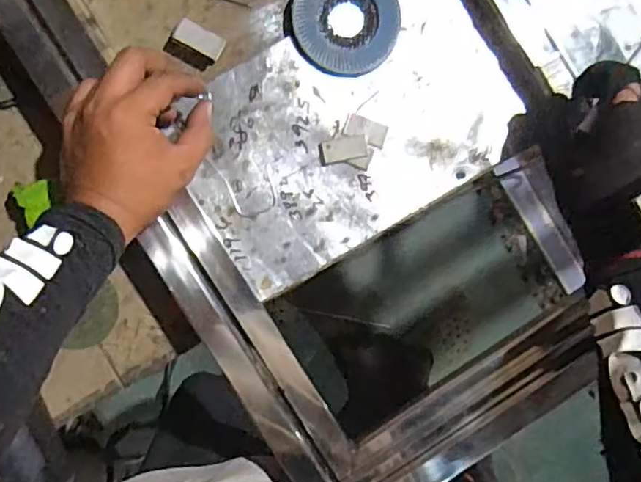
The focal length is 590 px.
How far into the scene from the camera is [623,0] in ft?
1.72

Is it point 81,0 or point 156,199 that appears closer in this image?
point 156,199

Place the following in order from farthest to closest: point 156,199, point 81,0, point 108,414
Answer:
point 108,414 → point 81,0 → point 156,199

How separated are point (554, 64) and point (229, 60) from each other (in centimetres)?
28.2

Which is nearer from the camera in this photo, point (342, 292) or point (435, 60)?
point (435, 60)

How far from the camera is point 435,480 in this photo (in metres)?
0.50

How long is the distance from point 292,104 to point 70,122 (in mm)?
187

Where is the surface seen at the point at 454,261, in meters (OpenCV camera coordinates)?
(0.304, 0.046, 1.338)

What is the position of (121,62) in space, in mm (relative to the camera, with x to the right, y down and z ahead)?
(-142, -127, 412)

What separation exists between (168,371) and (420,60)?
988 millimetres

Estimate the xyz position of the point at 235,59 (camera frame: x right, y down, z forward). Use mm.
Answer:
(-75, -160, 512)

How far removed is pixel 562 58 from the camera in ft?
1.63

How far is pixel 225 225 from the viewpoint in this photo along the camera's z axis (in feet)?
1.70

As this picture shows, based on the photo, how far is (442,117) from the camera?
53.3 cm

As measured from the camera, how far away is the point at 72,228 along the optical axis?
15.07 inches

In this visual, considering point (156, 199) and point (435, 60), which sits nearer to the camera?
point (156, 199)

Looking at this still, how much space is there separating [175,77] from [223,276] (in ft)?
0.56

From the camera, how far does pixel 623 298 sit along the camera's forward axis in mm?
416

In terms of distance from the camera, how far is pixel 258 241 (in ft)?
1.71

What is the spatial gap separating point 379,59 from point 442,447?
1.116 ft

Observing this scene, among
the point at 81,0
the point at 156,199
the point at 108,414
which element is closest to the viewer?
the point at 156,199

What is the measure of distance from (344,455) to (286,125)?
0.960 feet

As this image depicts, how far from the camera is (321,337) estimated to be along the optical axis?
50.72 inches
